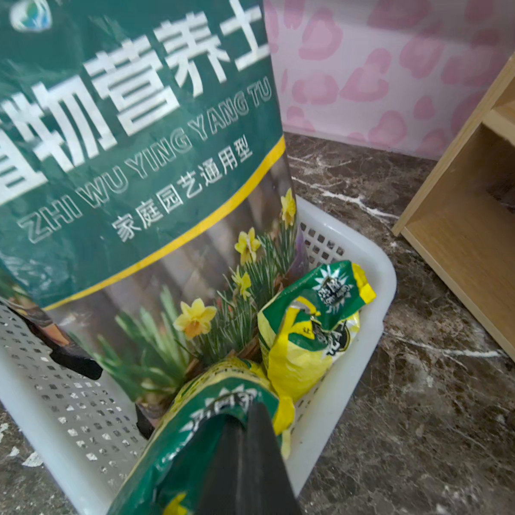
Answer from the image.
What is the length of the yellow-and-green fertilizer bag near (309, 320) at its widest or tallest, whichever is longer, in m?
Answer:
0.087 m
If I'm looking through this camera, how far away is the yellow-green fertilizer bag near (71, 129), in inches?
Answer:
5.2 in
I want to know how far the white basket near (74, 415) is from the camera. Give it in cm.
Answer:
21.2 cm
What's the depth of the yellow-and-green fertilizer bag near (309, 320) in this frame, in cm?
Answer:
18.1 cm
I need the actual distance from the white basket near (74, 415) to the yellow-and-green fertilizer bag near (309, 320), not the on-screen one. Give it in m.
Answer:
0.183 m
